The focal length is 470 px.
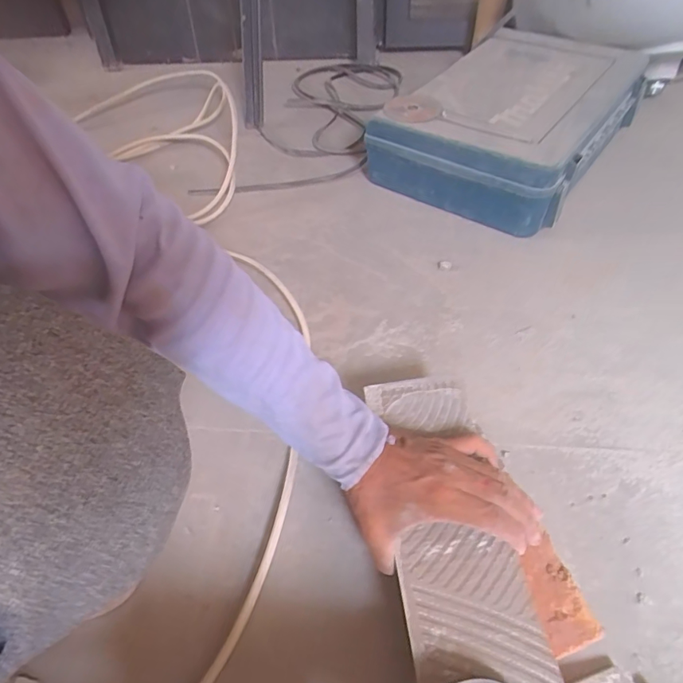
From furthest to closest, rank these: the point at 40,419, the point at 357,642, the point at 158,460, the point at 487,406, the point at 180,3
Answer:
the point at 180,3
the point at 487,406
the point at 357,642
the point at 158,460
the point at 40,419

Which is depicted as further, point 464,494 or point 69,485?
point 464,494

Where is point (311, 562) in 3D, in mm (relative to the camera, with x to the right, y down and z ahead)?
(-28, 204, 430)

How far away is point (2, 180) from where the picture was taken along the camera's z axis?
0.21 metres

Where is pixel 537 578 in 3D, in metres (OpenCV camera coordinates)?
(0.151, 0.183, 0.359)

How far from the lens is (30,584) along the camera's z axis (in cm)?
12.2

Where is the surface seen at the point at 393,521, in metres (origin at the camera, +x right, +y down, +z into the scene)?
(0.041, 0.141, 0.364)

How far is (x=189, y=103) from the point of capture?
1019 millimetres

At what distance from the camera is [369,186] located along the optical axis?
79.0cm

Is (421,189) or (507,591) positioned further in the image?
(421,189)

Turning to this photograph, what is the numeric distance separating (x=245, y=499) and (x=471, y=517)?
0.740 ft

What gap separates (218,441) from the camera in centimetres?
50.5

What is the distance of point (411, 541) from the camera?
37.6cm

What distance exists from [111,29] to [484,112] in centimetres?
92.3

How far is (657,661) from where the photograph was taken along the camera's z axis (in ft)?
1.18

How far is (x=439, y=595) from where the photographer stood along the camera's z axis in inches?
13.73

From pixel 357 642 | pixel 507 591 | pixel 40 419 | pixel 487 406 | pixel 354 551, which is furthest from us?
pixel 487 406

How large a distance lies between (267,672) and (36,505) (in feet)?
1.11

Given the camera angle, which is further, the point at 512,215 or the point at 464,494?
the point at 512,215

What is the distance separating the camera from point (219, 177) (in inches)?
34.61

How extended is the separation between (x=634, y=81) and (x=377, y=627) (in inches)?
35.12

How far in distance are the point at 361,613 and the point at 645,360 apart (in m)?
0.42
